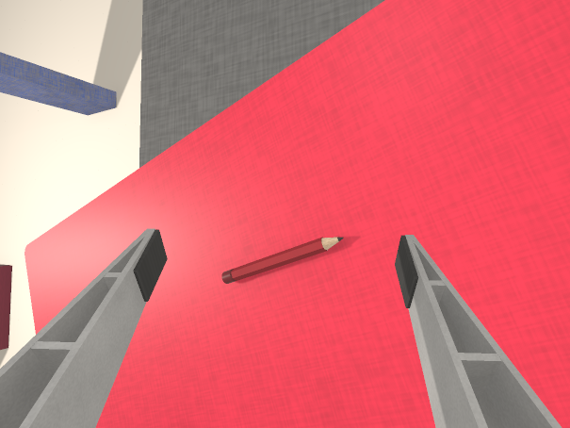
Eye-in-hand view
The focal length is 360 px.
Input: Distance of the pencil at pixel [280, 259] from the lens?
Output: 24.9 cm
Input: how far apart the spot at [308, 305] and the pencil at pixel [280, 259]
Output: 3.6 cm
Input: Please give distance of the spot at [166, 365] from the spot at [99, 146].
Output: 160.2 cm
Input: Distance between the spot at [390, 367] and the spot at [124, 392] please
Output: 25.4 cm
Input: I want to know how far the spot at [166, 365] is from the camera.
Output: 31.7 cm
Input: Estimate the distance from the camera to the spot at [124, 392].
Output: 34.4 cm
Input: In three-dimensional space, how far apart are the spot at [94, 187] and the spot at [363, 14]?
Output: 170.9 cm
